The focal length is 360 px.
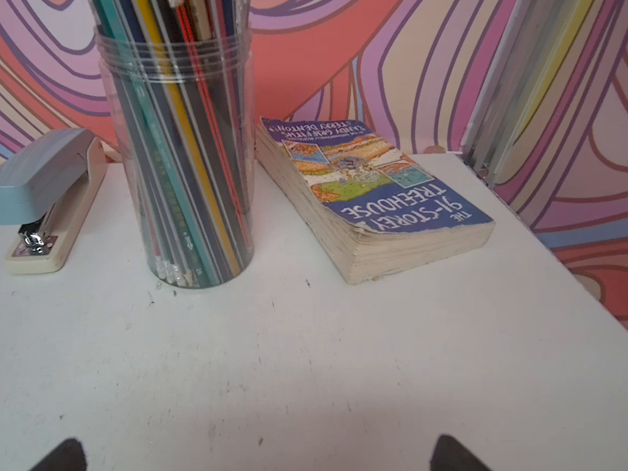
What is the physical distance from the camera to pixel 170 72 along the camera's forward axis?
16.8 centimetres

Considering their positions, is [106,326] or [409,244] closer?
[106,326]

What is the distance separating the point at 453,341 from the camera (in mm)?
239

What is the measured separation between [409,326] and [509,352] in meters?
0.059

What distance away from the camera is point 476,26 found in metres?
0.407

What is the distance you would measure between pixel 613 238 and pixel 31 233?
18.22 inches

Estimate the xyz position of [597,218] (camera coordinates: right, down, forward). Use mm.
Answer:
(241, -12, 352)

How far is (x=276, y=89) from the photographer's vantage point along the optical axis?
39.9 centimetres

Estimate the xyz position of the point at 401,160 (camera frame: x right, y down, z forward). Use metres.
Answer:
(0.081, -0.067, 0.367)

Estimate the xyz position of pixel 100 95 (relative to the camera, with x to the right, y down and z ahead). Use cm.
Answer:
(-23.1, -14.0, 36.1)

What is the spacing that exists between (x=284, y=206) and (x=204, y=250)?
11.2 centimetres

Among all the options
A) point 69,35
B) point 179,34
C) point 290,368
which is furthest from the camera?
point 69,35

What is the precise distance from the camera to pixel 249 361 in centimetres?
20.8

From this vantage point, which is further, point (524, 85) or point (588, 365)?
point (524, 85)

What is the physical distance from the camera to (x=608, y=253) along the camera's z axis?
1.123 ft

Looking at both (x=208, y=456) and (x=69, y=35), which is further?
(x=69, y=35)

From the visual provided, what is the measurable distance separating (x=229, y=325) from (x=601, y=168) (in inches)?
13.36

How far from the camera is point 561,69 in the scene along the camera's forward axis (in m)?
0.387

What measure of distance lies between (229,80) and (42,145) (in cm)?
18.9

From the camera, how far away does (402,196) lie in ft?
1.027

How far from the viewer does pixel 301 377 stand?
0.205 m

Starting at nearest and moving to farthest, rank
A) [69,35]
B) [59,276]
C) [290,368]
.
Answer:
[290,368]
[59,276]
[69,35]

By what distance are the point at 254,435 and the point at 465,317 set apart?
158 millimetres
